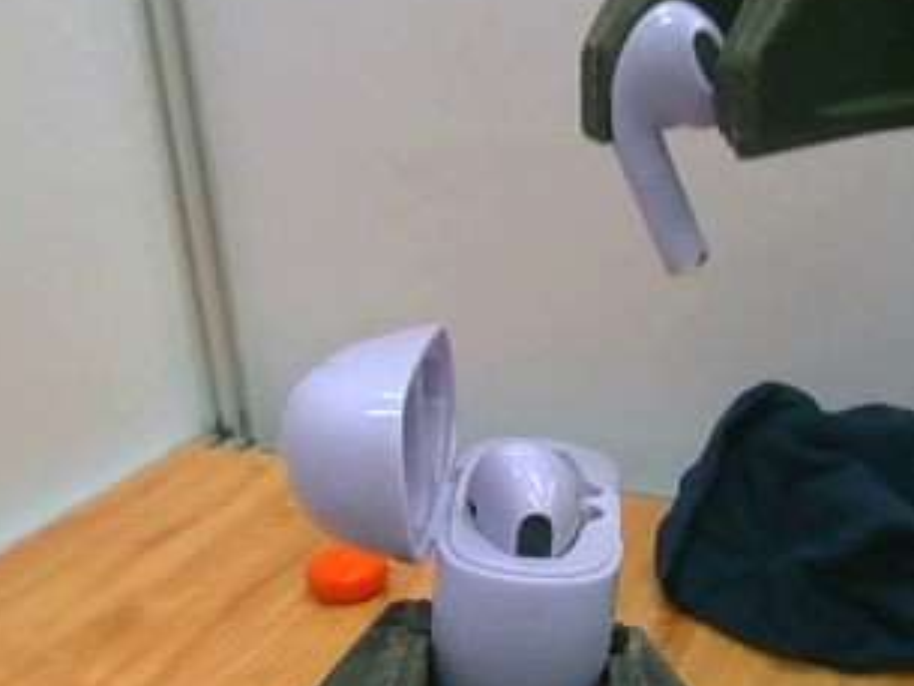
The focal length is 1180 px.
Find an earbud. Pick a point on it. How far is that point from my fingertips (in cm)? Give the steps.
Where the fingertips would meet: at (516, 638), depth: about 14.9 cm
Earbud: at (525, 504), depth: about 12.3 cm
Forward = object depth - fingertip depth = 12.3 - 14.9 = -2.6 cm
Right of the fingertips: about 0.1 cm
Down from the fingertips: about -1.7 cm
Straight-line distance = sqrt(forward^2 + right^2 + down^2) = sqrt((-2.6)^2 + 0.1^2 + (-1.7)^2) = 3.1 cm
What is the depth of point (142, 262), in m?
0.921
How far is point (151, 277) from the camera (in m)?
0.930
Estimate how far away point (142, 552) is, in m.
0.770
